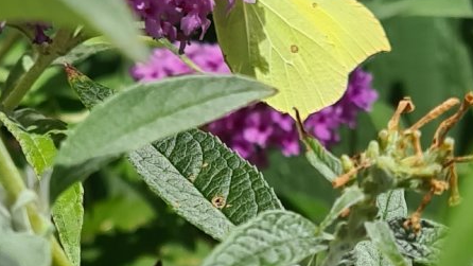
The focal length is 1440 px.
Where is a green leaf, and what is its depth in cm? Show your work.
Location: (149, 119)
Opposite edges: (55, 163), (269, 87)
Apparent size = sqrt((269 - 55)^2 + (163 - 87)^2) = 227 px
Real size ≈ 4.7 cm
Depth = focal length * real size / apparent size = 1440 * 4.7 / 227 = 29.8 cm
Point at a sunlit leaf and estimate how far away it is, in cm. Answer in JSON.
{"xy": [253, 254], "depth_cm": 29.6}
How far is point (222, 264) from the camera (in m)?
0.29
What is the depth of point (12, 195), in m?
0.30
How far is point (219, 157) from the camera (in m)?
0.36
